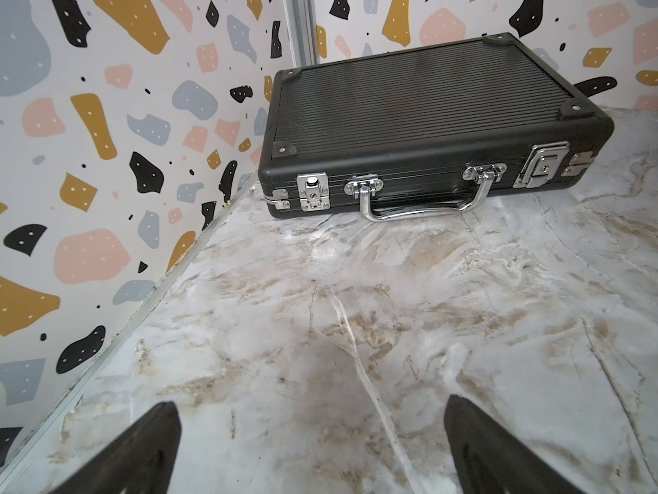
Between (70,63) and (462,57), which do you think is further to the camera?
(462,57)

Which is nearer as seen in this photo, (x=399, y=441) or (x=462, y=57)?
(x=399, y=441)

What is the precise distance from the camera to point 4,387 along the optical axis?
210mm

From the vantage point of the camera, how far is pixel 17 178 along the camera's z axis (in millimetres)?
196

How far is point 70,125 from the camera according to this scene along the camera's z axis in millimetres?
215

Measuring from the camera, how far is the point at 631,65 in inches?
13.36

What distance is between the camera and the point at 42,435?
18.8 cm

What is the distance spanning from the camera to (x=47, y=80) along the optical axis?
19.8 cm

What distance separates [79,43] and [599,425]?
0.435 metres

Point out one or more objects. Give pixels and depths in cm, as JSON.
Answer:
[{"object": "briefcase", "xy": [414, 110], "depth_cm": 27.6}]

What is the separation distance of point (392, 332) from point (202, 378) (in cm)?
14.9

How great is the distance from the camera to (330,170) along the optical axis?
247mm

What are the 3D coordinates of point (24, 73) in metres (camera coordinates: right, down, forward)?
(-0.216, -0.115, 0.187)

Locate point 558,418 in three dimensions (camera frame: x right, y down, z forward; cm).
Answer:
(13.9, 9.8, 17.3)

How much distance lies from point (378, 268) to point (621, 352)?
16.6cm

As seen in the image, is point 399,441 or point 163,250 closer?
point 399,441

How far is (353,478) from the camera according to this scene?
0.161m

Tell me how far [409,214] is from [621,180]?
202mm
